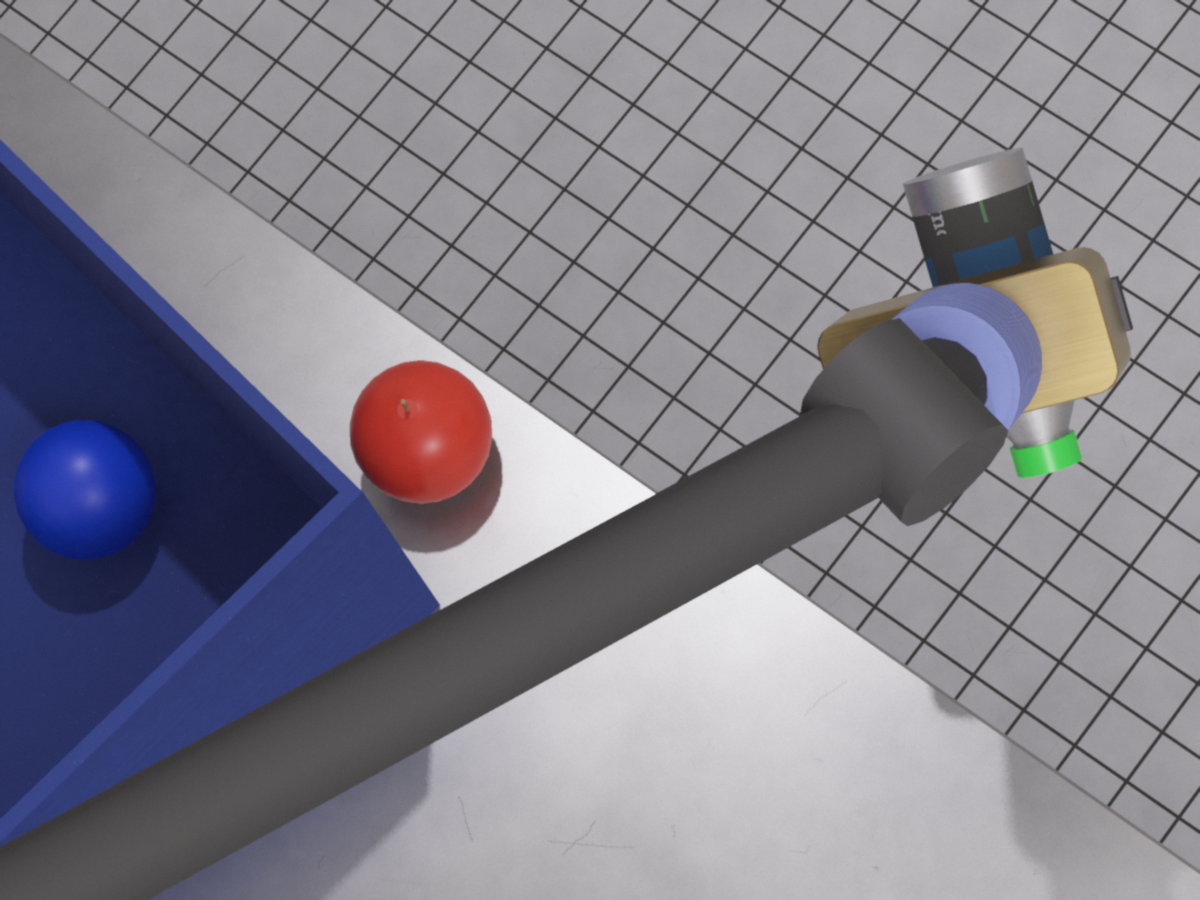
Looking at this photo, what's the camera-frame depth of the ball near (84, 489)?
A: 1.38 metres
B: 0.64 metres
A
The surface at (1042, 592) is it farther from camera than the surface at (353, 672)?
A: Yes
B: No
A
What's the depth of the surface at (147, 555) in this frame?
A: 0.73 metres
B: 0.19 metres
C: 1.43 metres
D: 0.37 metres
C
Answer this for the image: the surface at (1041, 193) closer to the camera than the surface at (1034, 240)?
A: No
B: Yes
A
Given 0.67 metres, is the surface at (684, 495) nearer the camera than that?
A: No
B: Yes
A
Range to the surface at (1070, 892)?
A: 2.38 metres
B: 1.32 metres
B
